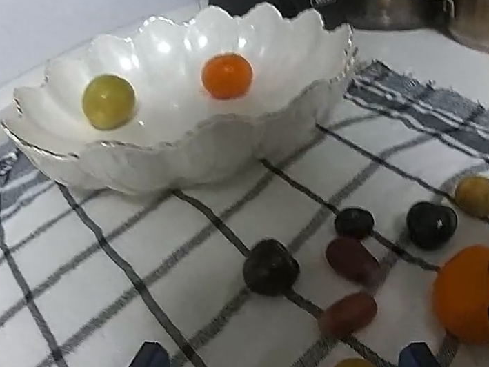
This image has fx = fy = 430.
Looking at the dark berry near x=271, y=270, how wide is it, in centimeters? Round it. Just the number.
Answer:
3
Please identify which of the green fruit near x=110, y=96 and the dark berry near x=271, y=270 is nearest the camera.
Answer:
dark berry
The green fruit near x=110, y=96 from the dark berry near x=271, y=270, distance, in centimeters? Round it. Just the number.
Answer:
23
